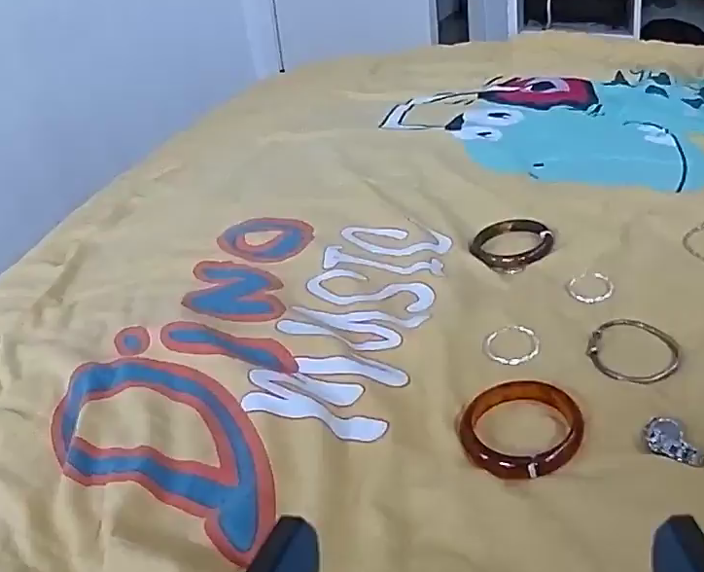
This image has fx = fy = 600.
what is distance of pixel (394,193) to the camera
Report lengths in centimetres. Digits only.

65.2

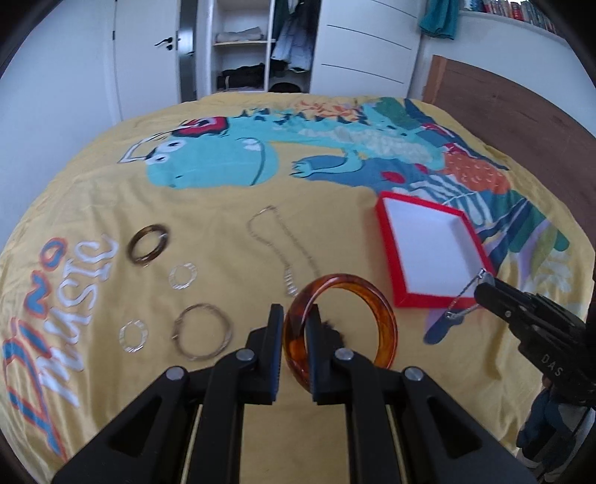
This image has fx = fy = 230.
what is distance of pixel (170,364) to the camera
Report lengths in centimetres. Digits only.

20.2

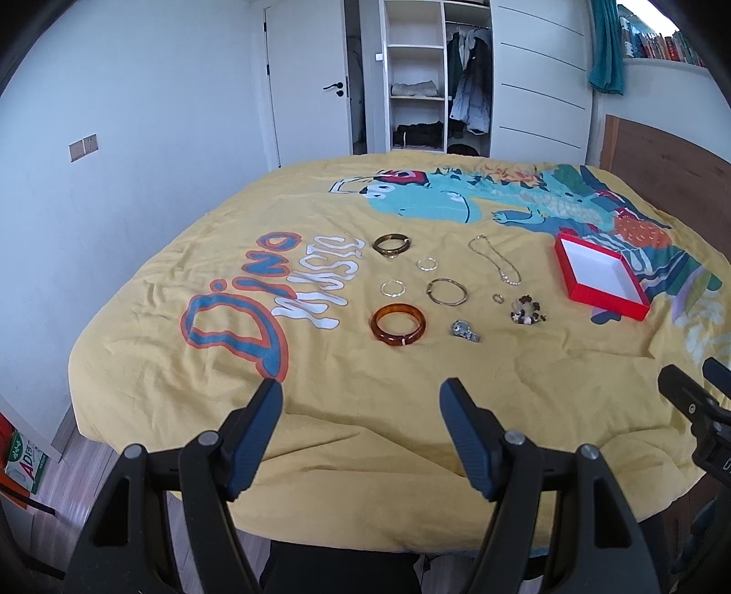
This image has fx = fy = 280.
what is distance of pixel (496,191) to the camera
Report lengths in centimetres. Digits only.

82.7

